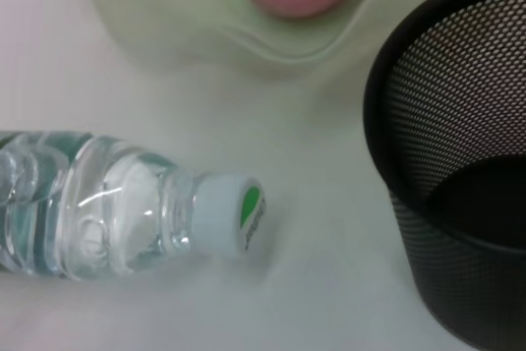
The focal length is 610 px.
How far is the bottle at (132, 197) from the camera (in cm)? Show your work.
Real size: about 5.0 cm
Endpoints: (132, 145), (132, 272)
Apparent size = 272 - 145 = 127 px
Distance = focal length * real size / apparent size = 610 * 5.0 / 127 = 24.0 cm
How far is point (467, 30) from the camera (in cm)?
18.1
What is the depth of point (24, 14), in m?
0.374
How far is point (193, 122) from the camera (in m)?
0.305
